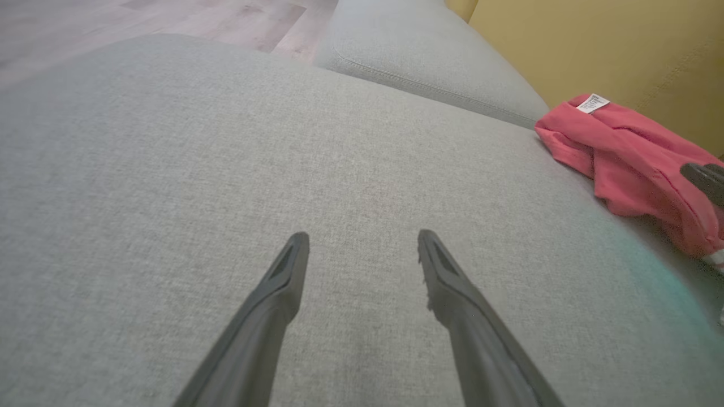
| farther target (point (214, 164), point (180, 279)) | point (214, 164) |
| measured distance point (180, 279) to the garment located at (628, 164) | 14.9 inches |
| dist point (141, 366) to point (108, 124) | 6.8 inches |
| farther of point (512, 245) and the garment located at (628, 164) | the garment located at (628, 164) |
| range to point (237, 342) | 2.5 inches |
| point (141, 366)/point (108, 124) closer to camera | point (141, 366) |
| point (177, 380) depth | 4.3 inches |
